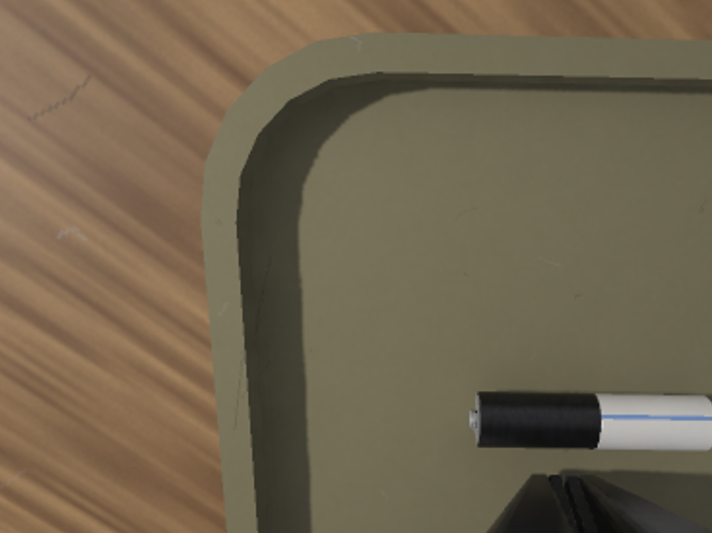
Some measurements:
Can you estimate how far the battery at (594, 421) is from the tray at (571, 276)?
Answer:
~2.7 centimeters
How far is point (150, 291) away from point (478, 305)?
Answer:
~6.2 centimeters
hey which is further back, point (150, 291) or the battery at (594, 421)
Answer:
point (150, 291)
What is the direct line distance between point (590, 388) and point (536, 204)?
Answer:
~3.8 centimeters
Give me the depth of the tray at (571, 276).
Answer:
~10.7 centimeters
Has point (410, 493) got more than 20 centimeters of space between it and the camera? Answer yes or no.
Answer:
no
